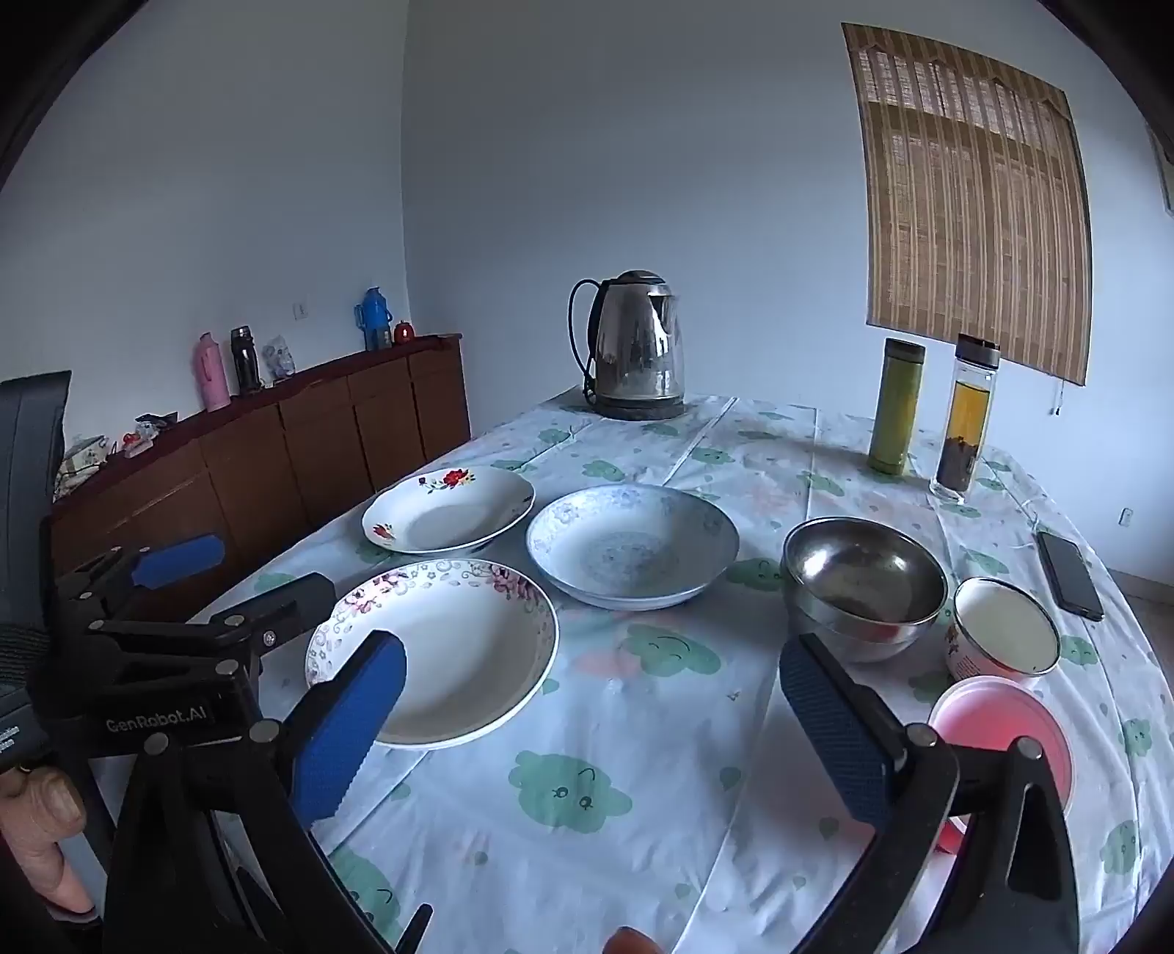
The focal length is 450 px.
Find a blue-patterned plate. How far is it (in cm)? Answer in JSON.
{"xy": [629, 544], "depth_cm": 40.3}
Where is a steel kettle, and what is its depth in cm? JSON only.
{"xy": [633, 332], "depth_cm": 69.9}
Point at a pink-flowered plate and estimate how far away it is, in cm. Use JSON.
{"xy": [450, 508], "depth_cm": 47.5}
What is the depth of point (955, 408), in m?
0.427
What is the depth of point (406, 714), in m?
0.240
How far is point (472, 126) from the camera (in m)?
1.778
